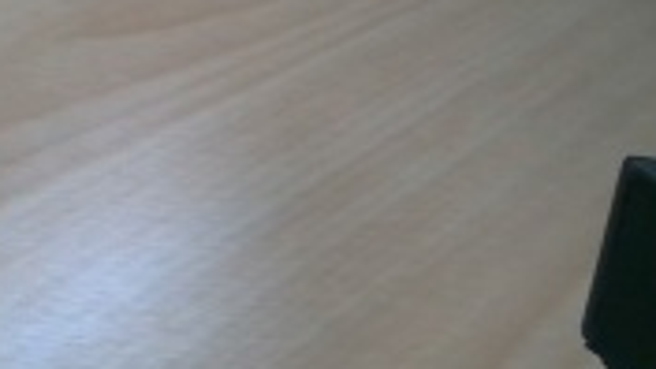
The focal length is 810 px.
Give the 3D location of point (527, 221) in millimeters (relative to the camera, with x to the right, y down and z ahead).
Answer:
(41, 8, 185)

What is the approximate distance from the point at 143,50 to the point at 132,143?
0.078 feet

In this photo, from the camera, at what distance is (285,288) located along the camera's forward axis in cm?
15.7

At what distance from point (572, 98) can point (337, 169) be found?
0.214ft

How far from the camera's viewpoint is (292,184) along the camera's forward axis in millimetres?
169

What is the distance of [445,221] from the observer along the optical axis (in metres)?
0.18

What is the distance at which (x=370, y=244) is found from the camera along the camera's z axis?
0.17 m

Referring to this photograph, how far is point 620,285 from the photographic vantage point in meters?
0.10

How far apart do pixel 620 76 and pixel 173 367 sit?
134 millimetres

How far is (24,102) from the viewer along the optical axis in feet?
0.51

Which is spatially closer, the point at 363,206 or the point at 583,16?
the point at 363,206

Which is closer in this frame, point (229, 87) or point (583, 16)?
point (229, 87)

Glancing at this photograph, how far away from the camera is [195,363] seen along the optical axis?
144mm

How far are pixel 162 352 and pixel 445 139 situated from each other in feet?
0.27

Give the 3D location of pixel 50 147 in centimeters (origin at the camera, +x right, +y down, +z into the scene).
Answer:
(-5.5, -0.8, 15.4)

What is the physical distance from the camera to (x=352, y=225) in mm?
169

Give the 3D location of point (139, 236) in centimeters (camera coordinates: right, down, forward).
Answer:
(-3.6, 1.0, 15.2)

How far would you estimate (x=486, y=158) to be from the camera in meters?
0.19

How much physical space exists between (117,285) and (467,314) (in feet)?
0.23

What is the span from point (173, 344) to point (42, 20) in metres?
0.08
